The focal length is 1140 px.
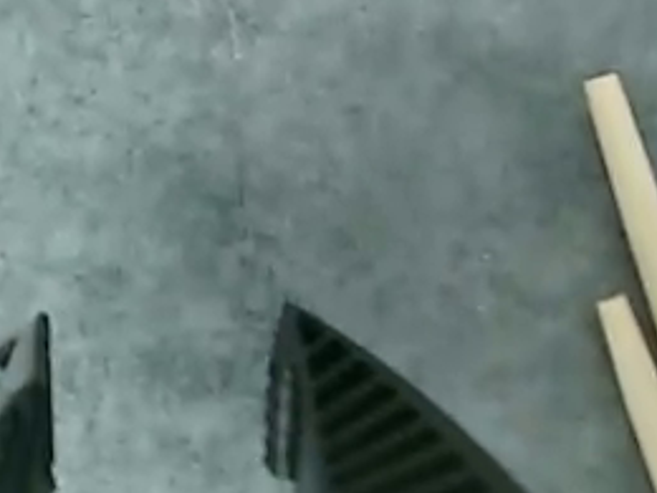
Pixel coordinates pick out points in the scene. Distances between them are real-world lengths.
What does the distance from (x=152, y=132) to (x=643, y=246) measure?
2.78 inches

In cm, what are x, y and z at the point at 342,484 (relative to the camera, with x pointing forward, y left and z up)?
(10.4, -0.1, -2.1)

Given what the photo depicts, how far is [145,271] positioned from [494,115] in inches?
2.17

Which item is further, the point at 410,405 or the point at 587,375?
the point at 587,375

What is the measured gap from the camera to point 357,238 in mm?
168

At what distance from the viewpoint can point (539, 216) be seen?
0.171 m

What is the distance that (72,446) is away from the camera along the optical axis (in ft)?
0.542

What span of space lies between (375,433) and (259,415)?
58 mm

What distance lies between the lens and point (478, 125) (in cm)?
16.9

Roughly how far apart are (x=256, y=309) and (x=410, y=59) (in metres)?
0.043

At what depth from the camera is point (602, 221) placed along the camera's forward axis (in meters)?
0.172

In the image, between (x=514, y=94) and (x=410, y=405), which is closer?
(x=410, y=405)

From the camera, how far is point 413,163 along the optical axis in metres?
0.168

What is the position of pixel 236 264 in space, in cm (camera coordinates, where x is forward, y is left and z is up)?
(16.6, 1.3, -0.3)

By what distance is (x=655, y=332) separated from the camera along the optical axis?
0.568ft

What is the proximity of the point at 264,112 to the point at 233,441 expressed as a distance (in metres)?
0.048

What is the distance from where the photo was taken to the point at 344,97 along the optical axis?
0.547 feet

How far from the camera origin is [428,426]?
11.3 centimetres

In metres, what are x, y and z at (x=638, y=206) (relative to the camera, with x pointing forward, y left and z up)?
(0.169, -0.043, 0.006)

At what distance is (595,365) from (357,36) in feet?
0.189

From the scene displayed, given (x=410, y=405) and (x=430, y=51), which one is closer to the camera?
(x=410, y=405)
